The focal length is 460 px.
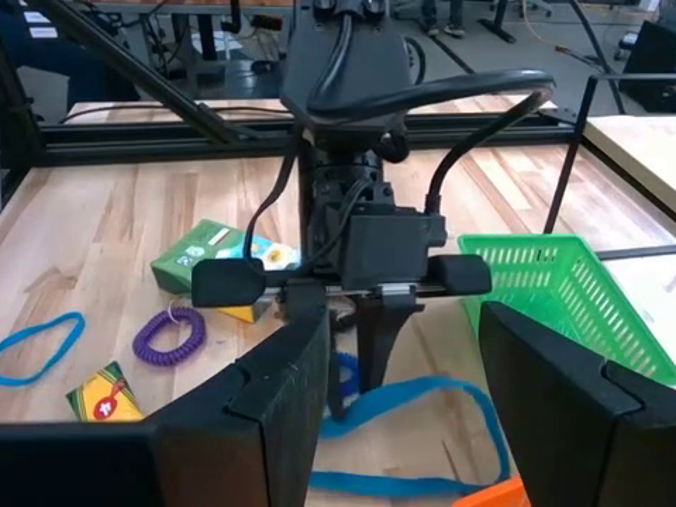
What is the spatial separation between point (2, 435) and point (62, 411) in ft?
1.090

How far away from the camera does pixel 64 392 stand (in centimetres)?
32.8

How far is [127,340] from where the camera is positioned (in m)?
0.362

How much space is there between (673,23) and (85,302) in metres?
3.641

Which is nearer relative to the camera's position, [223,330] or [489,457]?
[489,457]

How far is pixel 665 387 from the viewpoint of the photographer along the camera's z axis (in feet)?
0.206

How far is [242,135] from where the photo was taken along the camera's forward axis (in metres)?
0.584

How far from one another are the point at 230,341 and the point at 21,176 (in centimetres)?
35.4

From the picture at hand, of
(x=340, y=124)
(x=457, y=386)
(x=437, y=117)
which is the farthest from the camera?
(x=437, y=117)

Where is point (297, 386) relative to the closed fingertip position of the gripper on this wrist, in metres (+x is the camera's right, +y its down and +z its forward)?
(-0.025, 0.004, -0.032)

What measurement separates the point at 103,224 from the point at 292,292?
0.299 meters

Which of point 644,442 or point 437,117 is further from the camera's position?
point 437,117

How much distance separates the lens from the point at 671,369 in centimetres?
27.6

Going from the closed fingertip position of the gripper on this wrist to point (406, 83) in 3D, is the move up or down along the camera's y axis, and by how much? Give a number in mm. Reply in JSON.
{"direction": "up", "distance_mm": 97}

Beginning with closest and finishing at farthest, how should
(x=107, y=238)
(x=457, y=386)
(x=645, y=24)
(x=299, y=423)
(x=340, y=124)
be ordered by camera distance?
(x=299, y=423)
(x=340, y=124)
(x=457, y=386)
(x=107, y=238)
(x=645, y=24)

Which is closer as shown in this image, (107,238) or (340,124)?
(340,124)

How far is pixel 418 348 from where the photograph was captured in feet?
1.179

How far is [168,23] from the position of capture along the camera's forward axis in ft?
8.667

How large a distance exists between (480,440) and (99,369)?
10.73 inches

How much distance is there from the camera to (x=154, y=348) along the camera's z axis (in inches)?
13.98

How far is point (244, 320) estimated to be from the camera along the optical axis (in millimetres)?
379

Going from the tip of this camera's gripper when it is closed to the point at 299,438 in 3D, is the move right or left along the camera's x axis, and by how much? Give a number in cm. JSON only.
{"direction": "left", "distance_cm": 2.5}

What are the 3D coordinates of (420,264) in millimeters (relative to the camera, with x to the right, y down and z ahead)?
(43, 5, 233)

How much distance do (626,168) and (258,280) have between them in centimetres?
27.1

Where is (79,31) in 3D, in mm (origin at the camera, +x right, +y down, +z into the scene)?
(-256, -221, 473)

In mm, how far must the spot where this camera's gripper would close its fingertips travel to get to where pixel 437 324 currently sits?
281

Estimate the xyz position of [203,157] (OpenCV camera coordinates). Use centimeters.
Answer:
(-16.4, -11.9, 57.9)
